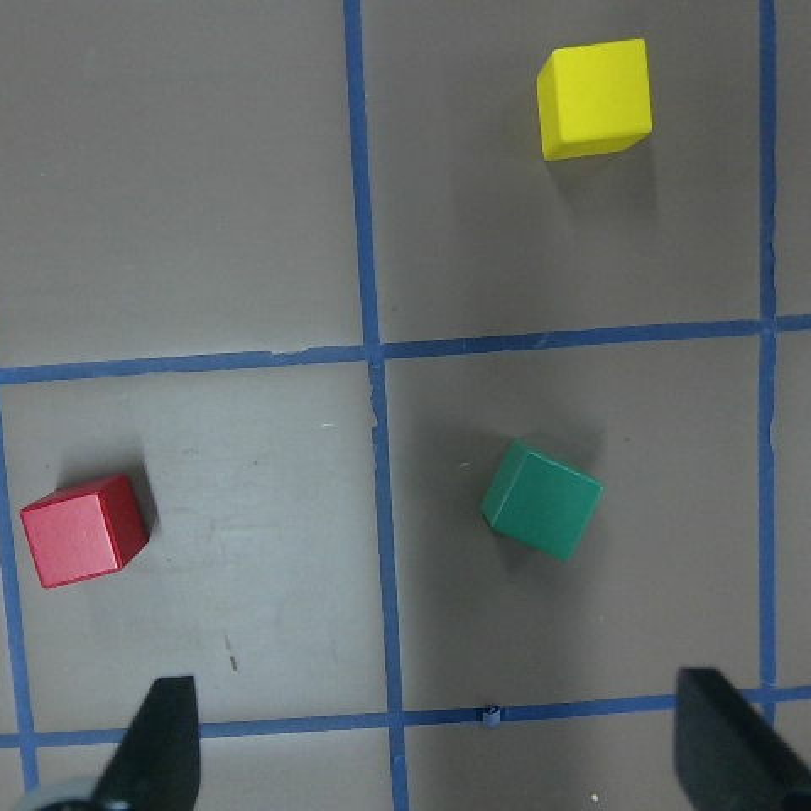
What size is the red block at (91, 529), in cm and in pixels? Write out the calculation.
Physical size ≈ 6.5 cm
Opposite edges: (31, 547), (140, 515)
Size in pixels = √((140 - 31)² + (547 - 515)²) = 114 px
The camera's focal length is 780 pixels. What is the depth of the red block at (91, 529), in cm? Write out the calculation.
Distance from the camera = focal length × physical size / size in pixels = 780 × 6.5 / 114 = 44.5 cm
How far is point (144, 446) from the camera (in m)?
0.489
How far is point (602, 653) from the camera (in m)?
0.501
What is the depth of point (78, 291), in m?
0.478
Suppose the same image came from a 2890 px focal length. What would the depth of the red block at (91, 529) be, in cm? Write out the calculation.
Distance from the camera = focal length × physical size / size in pixels = 2890 × 6.5 / 114 = 164.8 cm
